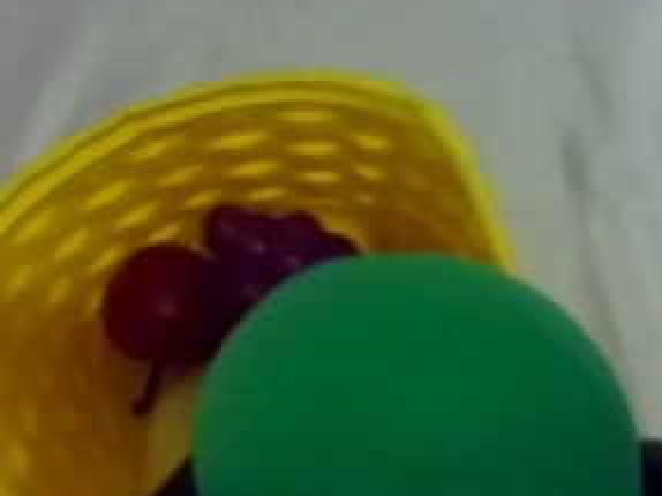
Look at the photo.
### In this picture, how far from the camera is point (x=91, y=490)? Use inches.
Maybe 12.8 inches.

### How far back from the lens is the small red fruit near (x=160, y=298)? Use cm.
Approximately 34.0 centimetres.

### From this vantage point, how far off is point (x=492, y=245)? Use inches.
10.5 inches, roughly.

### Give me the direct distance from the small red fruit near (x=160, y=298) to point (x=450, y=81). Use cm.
15.7 centimetres

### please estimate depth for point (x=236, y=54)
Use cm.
40.7 centimetres, roughly.

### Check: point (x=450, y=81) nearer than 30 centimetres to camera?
nope

